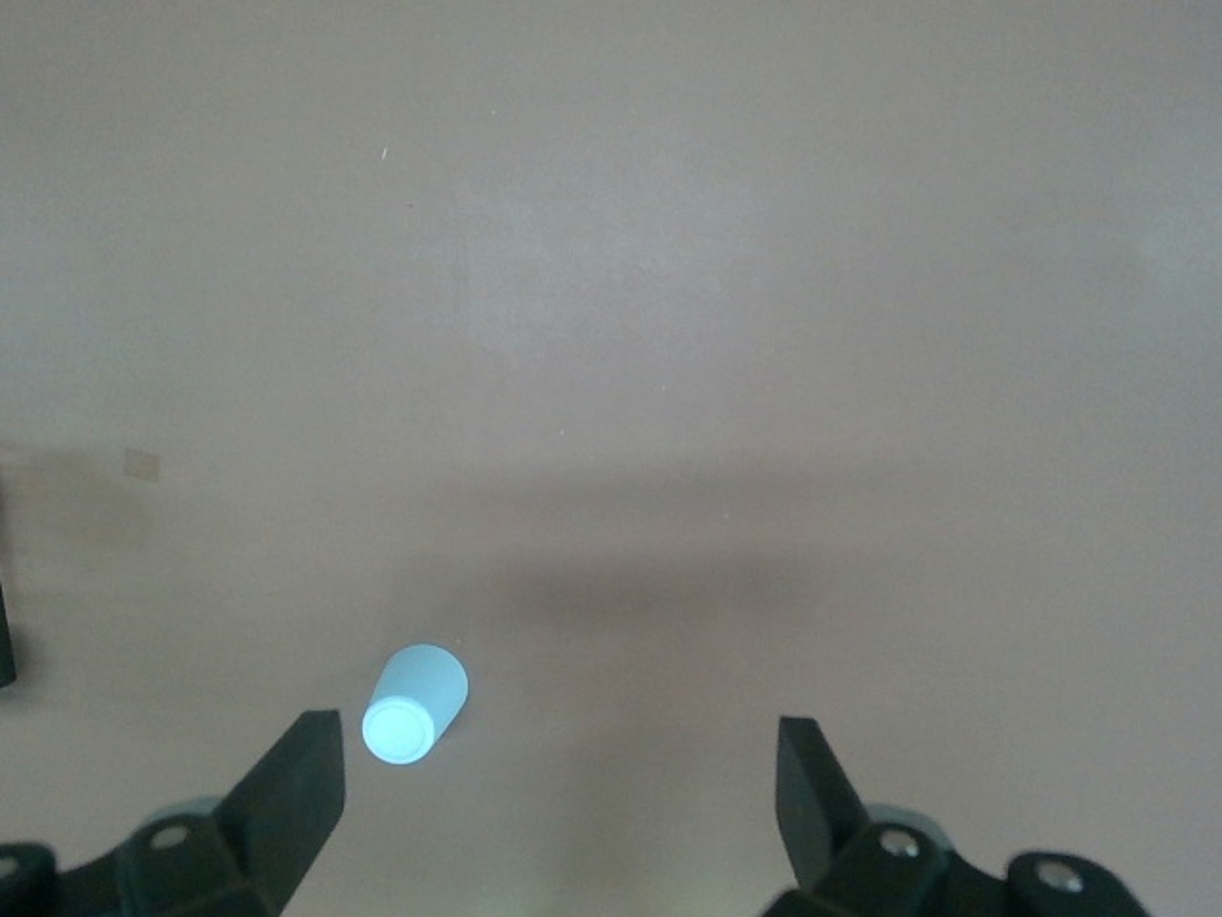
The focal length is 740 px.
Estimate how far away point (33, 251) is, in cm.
58.9
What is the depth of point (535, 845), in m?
0.675
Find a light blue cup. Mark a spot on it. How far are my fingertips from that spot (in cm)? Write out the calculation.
Where the fingertips would meet: at (567, 730), depth ≈ 16.4 cm
Light blue cup: at (417, 698), depth ≈ 57.6 cm
Ahead = object depth - fingertip depth = 57.6 - 16.4 = 41.2 cm
Right of the fingertips ≈ -14.4 cm
Down from the fingertips ≈ 12.5 cm
Distance = sqrt(ahead^2 + right^2 + down^2) = sqrt(41.2^2 + (-14.4)^2 + 12.5^2) = 45.4 cm
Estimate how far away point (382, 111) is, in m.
0.574
